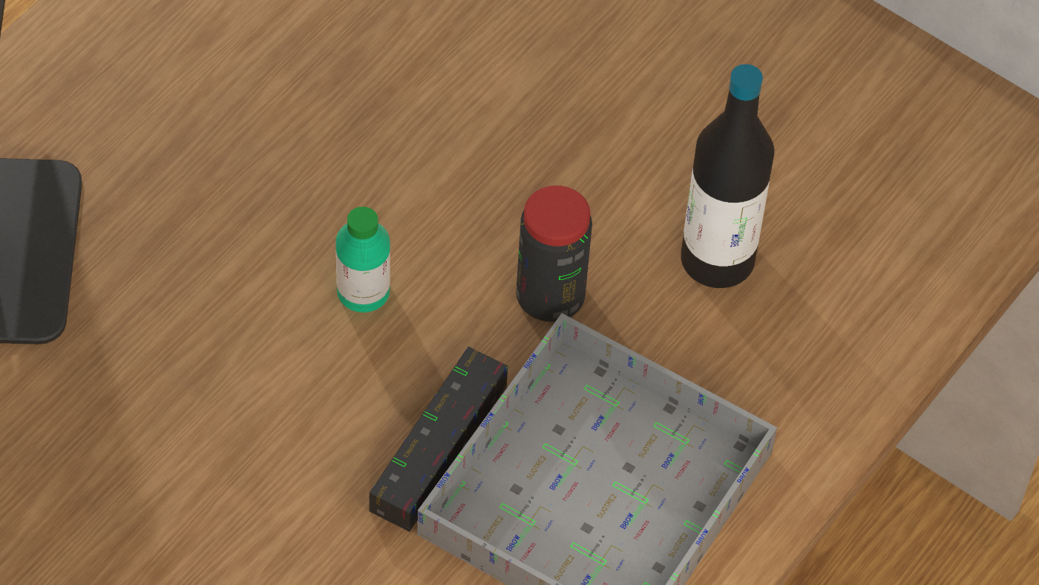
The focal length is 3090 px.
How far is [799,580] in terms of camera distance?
382.2 centimetres

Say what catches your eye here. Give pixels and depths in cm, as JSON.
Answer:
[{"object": "jar", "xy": [554, 253], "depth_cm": 298.0}]

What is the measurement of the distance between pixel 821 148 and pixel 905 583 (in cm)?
80.9

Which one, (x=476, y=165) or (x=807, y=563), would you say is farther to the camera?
(x=807, y=563)

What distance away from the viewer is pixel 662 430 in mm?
3020

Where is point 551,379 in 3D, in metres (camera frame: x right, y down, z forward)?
(0.031, 0.086, 3.047)

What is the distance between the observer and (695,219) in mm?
3047

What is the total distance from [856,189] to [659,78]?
0.801 ft

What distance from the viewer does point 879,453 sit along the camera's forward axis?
301.8 centimetres

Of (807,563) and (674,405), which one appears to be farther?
(807,563)

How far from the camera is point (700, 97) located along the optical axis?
3250 mm

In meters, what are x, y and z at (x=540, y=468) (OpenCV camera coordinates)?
(0.020, 0.171, 2.991)

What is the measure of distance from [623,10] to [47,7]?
2.016 feet

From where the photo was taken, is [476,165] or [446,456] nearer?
[446,456]

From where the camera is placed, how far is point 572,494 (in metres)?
2.98

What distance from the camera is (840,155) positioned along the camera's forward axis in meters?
3.21

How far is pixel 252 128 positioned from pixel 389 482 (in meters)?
0.47

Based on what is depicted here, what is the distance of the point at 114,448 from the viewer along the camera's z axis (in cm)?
299.0
